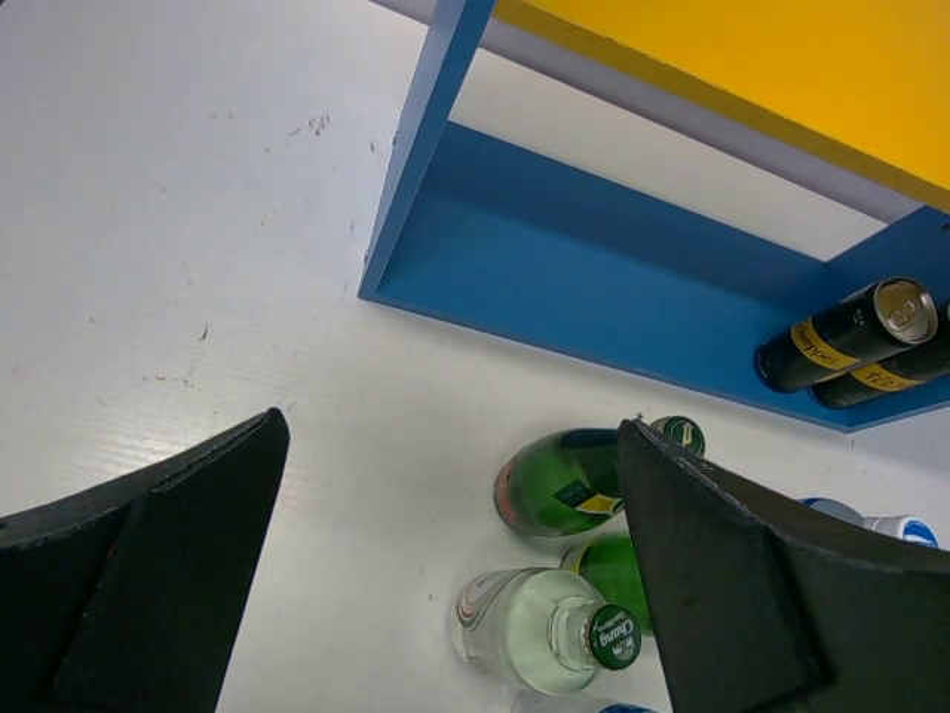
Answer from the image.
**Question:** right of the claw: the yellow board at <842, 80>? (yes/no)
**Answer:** Yes.

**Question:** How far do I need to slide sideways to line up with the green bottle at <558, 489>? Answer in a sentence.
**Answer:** The off-center distance of the green bottle at <558, 489> from the gripper centerline is 2.2 inches to the right.

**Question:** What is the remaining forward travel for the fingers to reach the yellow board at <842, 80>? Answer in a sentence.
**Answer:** The remaining forward travel before the fingers are even with the yellow board at <842, 80> is 8.1 inches.

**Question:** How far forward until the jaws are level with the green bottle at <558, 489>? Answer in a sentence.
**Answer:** The fingertips would draw even with the green bottle at <558, 489> after a forward move of 3.3 inches.

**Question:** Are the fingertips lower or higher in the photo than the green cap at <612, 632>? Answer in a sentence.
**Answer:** In the photo, the fingertips appear higher than the green cap at <612, 632>.

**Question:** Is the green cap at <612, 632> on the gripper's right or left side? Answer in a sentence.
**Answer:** For alignment with the green cap at <612, 632>, the direction of travel is right.

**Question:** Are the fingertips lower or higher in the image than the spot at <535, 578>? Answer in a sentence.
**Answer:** The fingertips are higher in the image.

